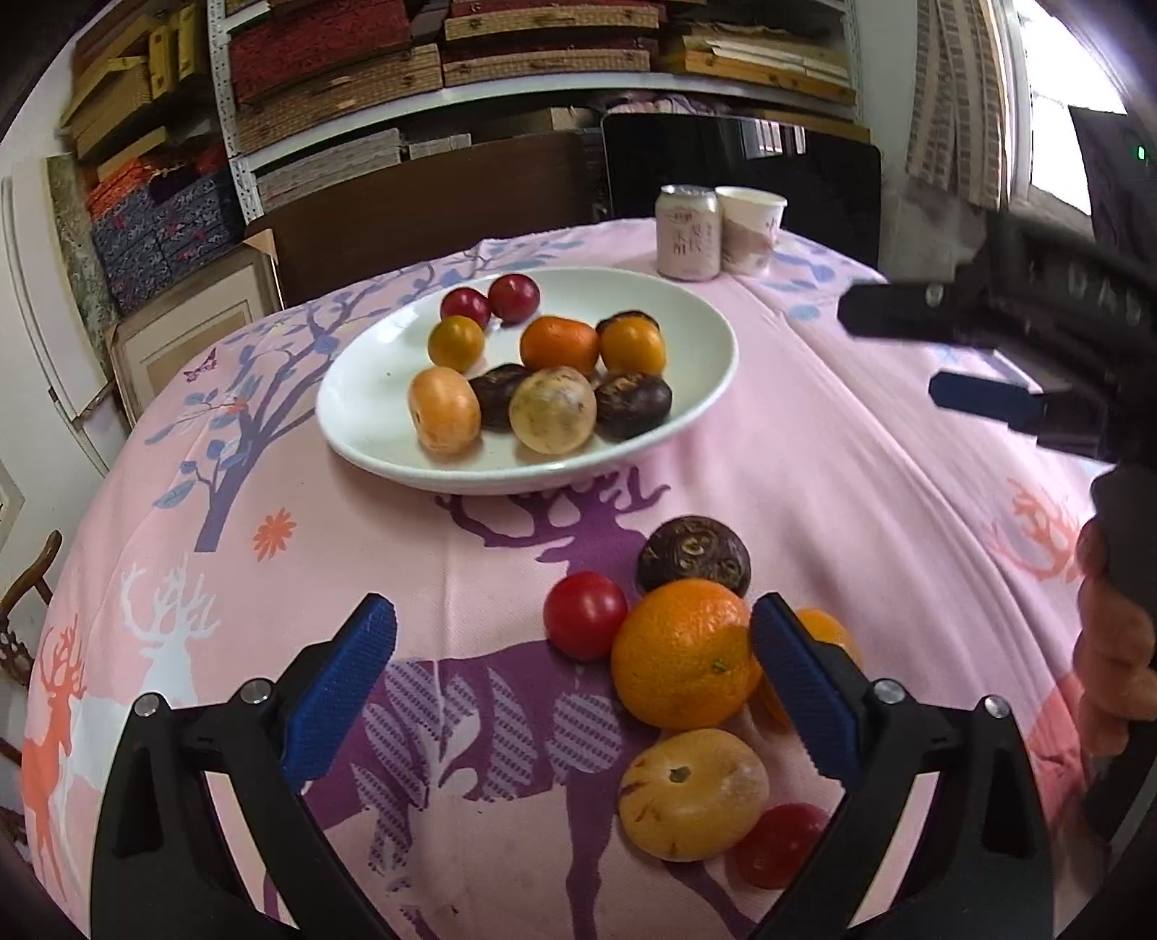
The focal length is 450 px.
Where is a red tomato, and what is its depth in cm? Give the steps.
Position in the image: (584, 612)
Endpoints: (565, 653), (600, 574)
Span in pixels = √((600 - 565)² + (653 - 574)²) = 86 px
Actual span ≈ 2.9 cm
Distance from the camera = focal length · actual span / span in pixels = 450 · 2.9 / 86 = 15.2 cm
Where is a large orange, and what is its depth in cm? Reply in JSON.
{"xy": [685, 667], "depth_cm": 10.8}
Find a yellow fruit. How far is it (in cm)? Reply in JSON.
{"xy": [693, 795], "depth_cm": 8.8}
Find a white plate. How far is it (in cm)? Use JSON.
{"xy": [363, 416], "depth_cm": 25.2}
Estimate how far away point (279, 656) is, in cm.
15.4
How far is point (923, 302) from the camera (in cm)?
8.5
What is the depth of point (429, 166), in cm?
85.4
